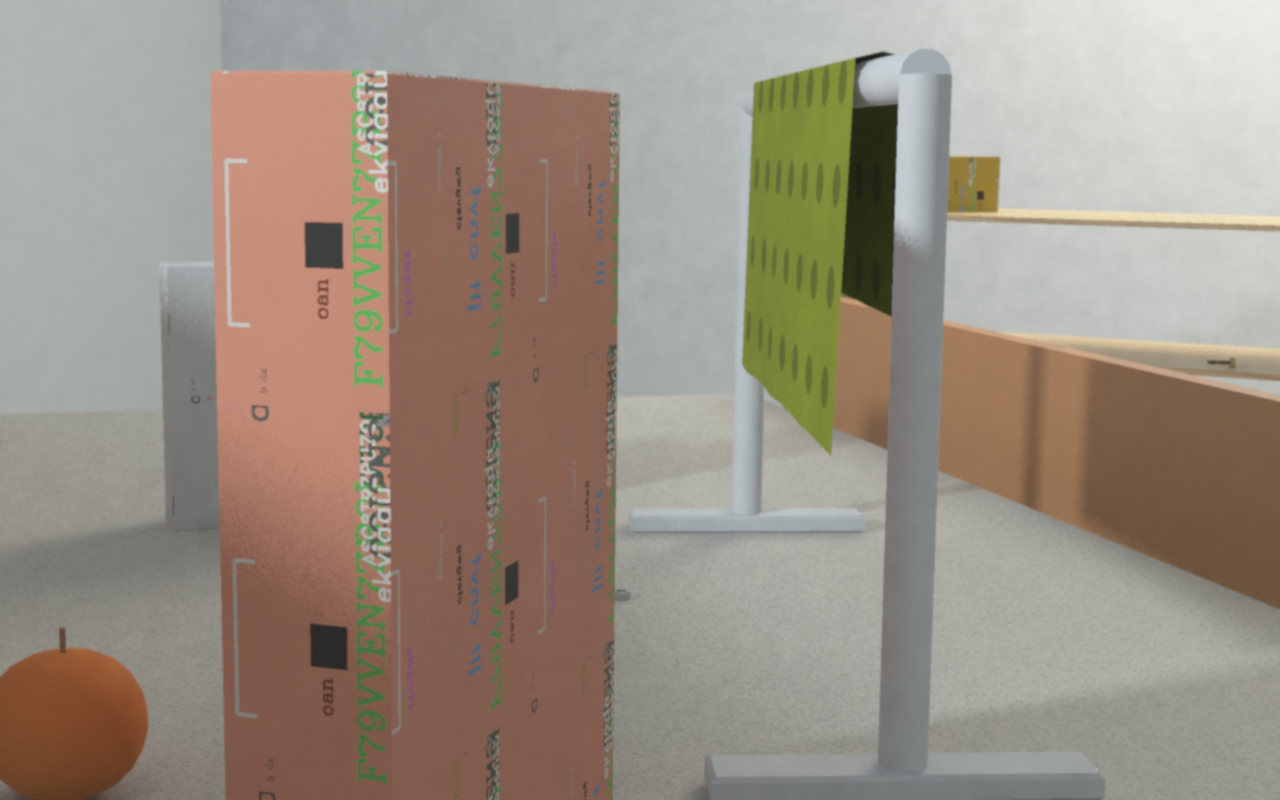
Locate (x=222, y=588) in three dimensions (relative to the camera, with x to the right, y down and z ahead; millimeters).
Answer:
(-122, 55, 531)

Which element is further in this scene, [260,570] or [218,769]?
[218,769]

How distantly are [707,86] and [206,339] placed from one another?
10.193ft

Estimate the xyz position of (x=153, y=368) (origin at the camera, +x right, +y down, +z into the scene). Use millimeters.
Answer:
(-1274, -82, 4744)

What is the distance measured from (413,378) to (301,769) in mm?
120

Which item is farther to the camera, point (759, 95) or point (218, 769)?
point (759, 95)

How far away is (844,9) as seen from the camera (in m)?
4.024

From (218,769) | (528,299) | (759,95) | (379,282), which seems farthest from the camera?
(759,95)

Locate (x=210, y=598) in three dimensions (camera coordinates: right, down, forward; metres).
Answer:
(-0.247, 0.114, 1.043)

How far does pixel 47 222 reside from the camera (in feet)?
14.392

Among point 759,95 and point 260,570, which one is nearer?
point 260,570

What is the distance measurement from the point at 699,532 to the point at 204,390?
0.346m

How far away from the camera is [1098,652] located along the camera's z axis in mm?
954

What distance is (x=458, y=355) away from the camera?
54.9 centimetres

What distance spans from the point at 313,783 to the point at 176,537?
704 mm

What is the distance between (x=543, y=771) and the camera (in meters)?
0.639

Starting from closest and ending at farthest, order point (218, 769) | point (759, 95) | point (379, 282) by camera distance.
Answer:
point (379, 282), point (218, 769), point (759, 95)

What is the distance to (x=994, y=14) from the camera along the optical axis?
386.5 cm

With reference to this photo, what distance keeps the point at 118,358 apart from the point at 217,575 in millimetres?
3698

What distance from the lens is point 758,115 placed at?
1.095 metres

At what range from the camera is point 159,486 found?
1.376m

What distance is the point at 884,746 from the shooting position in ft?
2.414

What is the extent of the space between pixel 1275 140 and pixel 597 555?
10.708 ft
